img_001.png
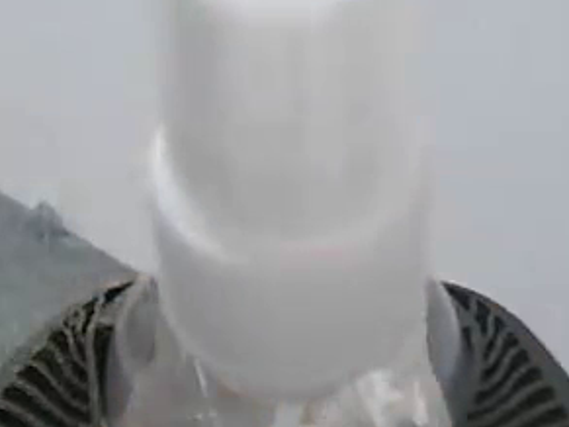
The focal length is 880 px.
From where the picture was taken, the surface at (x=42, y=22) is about 29.1 in away.
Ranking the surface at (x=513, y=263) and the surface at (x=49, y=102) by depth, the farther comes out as the surface at (x=49, y=102).
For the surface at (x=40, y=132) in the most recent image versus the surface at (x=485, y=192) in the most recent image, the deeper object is the surface at (x=40, y=132) in the most recent image.
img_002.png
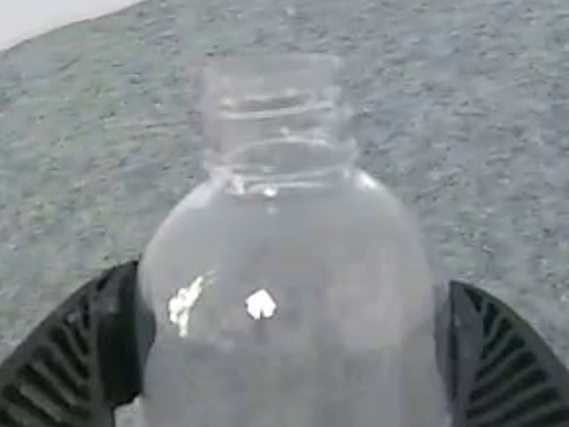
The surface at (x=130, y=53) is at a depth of 16.7 in.
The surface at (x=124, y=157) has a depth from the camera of 14.4 in.
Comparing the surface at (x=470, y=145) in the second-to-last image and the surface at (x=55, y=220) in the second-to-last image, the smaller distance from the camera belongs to the surface at (x=470, y=145) in the second-to-last image.
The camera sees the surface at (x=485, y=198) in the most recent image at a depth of 12.2 in.
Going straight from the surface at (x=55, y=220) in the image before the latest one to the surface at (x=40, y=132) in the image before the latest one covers 3.0 in.
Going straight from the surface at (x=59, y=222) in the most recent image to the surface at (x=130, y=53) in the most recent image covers 4.4 in.
